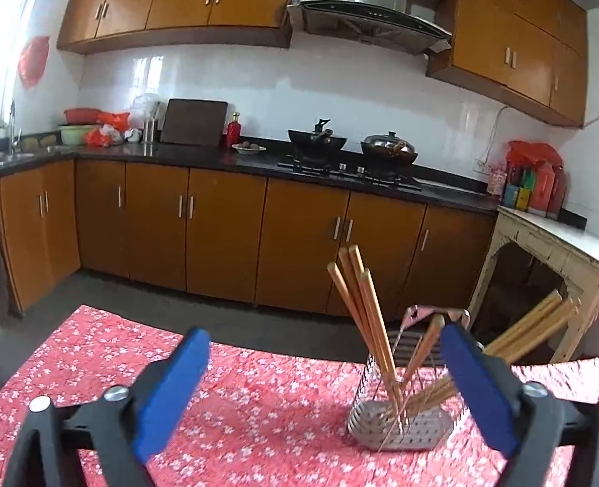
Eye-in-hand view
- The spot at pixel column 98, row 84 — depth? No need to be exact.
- ~1.7 meters
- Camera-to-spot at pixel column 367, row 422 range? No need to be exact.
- ~0.3 meters
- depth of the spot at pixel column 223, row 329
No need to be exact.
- ~1.5 meters
